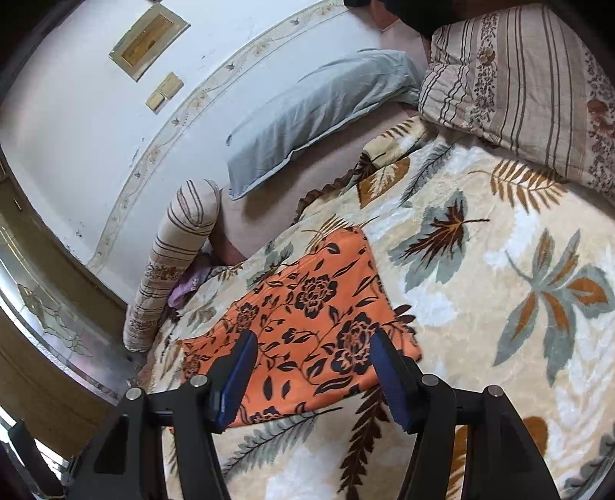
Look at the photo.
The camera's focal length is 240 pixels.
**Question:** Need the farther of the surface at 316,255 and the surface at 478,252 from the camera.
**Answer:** the surface at 316,255

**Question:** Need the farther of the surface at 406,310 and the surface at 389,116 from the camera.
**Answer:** the surface at 389,116

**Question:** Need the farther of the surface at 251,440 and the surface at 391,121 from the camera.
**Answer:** the surface at 391,121

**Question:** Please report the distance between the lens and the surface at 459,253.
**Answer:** 0.250 m

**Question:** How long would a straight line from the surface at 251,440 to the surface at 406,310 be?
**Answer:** 0.269 m

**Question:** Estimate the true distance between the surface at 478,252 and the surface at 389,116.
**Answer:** 0.457 m

